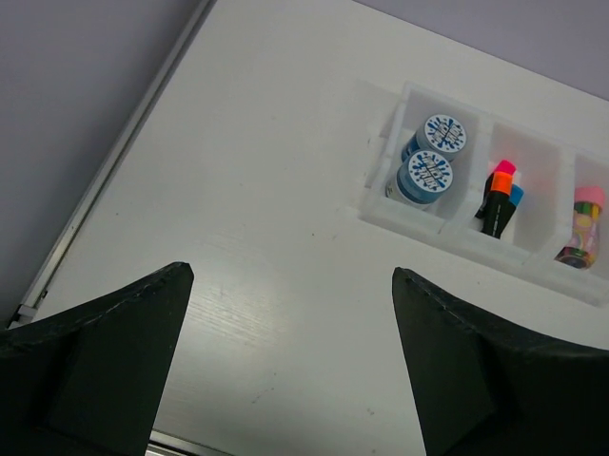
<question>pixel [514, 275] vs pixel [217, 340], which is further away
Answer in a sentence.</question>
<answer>Looking at pixel [514, 275] and pixel [217, 340], the one further back is pixel [514, 275].</answer>
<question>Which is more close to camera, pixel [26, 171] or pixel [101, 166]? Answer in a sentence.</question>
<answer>Between pixel [26, 171] and pixel [101, 166], the one closer to the camera is pixel [26, 171].</answer>
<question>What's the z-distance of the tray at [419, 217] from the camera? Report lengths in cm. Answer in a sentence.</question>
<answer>The camera sees the tray at [419, 217] at a depth of 46.9 centimeters.</answer>
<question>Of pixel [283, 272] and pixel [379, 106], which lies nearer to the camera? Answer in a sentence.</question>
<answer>Looking at pixel [283, 272] and pixel [379, 106], the camera sits closer to pixel [283, 272].</answer>
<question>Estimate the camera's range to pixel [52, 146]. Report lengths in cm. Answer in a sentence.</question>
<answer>Pixel [52, 146] is at a depth of 43.3 centimeters.</answer>
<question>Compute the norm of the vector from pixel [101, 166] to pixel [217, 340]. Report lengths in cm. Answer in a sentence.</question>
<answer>From pixel [101, 166] to pixel [217, 340] it is 26.5 centimeters.</answer>
